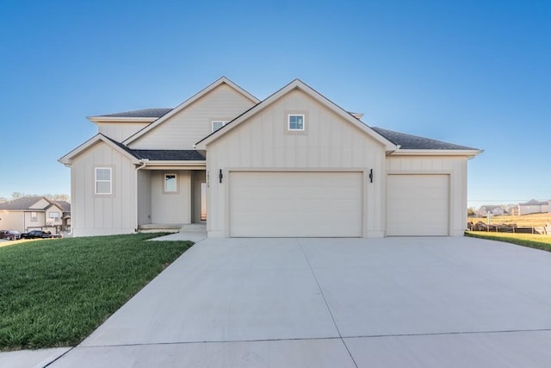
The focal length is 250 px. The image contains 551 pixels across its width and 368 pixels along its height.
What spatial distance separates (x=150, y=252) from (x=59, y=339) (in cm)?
381

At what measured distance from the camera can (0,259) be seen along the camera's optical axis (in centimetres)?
599

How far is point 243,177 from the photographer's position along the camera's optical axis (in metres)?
8.80

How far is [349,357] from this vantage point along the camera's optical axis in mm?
2396

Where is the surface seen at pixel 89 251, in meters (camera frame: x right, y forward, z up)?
(-4.91, 6.64, -1.78)

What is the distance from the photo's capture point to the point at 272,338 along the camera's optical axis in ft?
8.89

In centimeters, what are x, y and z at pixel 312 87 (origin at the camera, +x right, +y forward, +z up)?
(130, 870, 334)

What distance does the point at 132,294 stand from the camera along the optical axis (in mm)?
3881

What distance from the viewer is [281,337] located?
2.72 m

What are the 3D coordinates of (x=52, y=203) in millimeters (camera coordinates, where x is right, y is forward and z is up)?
(-32549, 36531, -2885)

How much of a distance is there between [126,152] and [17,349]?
9.17 m

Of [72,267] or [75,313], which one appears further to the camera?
[72,267]

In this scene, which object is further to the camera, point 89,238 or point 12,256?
point 89,238

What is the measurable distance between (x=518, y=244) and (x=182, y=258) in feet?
33.3

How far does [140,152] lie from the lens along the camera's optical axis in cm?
1183

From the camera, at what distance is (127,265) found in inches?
209

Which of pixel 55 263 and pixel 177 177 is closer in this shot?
pixel 55 263

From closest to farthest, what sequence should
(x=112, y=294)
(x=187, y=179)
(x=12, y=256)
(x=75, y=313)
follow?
(x=75, y=313), (x=112, y=294), (x=12, y=256), (x=187, y=179)

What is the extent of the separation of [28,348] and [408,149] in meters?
10.3

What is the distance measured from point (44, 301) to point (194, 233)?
6.52 m

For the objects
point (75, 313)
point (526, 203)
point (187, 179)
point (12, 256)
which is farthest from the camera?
point (526, 203)

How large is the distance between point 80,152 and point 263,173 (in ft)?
25.1

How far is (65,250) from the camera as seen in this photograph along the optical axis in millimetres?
6809
